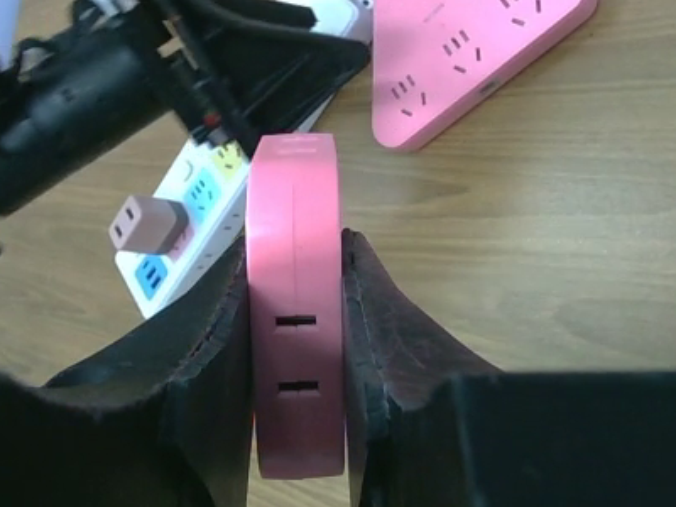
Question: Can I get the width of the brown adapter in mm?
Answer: 53 millimeters

